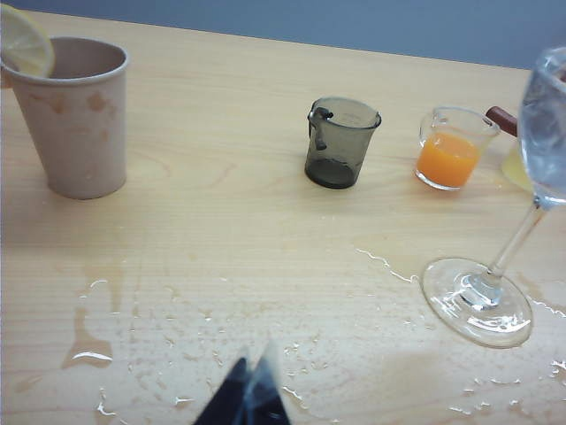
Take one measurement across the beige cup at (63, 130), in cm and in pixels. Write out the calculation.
Physical span ≈ 10.8 cm
Edge pixels: (62, 194), (65, 36)
Span in the image = √((65 - 62)² + (194 - 36)²) = 158 px
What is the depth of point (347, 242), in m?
0.30
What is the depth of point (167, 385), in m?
0.20
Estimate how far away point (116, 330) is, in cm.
21.7
